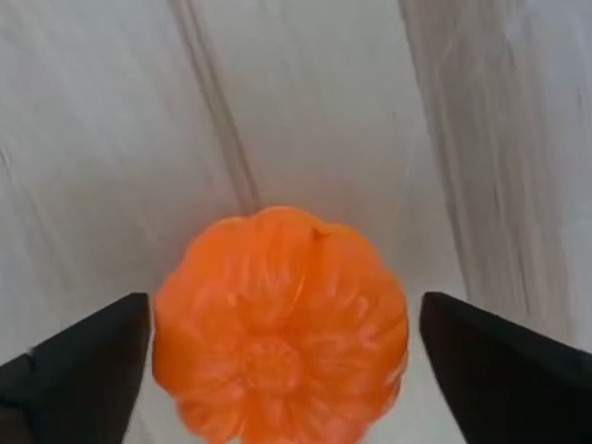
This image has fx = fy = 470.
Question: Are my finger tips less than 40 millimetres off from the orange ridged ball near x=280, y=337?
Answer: yes

